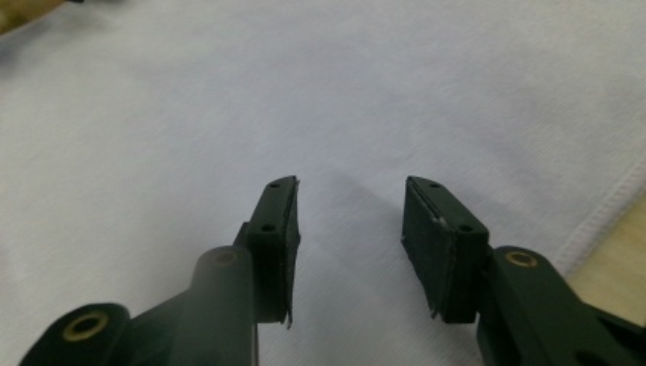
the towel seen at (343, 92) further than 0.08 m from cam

Yes.

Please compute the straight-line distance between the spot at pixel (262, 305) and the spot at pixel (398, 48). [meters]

Approximately 0.154 m.

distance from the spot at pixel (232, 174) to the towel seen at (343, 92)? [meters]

Approximately 0.073 m.

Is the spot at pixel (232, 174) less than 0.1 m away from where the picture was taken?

No.

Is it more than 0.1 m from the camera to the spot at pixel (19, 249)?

Yes.

